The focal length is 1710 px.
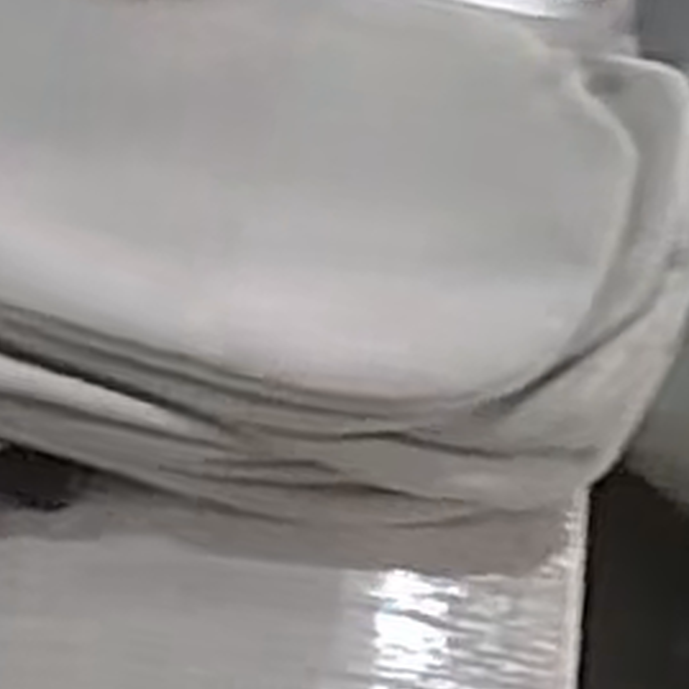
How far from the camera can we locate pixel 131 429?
2.457 feet

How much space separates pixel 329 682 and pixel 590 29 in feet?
1.171

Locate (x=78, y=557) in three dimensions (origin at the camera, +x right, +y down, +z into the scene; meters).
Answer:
(-0.113, 0.090, 0.728)

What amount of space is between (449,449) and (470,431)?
0.46 inches

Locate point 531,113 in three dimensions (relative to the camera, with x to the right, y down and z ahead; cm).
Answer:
(8.8, -10.8, 80.3)

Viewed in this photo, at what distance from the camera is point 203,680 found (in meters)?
0.697

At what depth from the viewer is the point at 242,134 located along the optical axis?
80.6cm

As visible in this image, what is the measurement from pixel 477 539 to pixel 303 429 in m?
0.088

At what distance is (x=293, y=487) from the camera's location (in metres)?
0.724

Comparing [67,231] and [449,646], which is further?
[67,231]

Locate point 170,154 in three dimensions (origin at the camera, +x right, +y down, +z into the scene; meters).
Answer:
(-0.081, -0.088, 0.804)

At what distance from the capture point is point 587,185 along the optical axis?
79.0 centimetres

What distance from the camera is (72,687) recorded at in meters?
0.699

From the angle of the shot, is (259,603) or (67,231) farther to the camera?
(67,231)

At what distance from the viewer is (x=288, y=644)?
2.299 feet

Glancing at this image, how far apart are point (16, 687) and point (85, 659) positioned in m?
0.030

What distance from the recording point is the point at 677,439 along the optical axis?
1444mm

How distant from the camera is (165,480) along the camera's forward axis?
0.739 m

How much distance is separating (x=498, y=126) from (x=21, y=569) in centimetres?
29.8

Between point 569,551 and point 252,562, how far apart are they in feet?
0.468
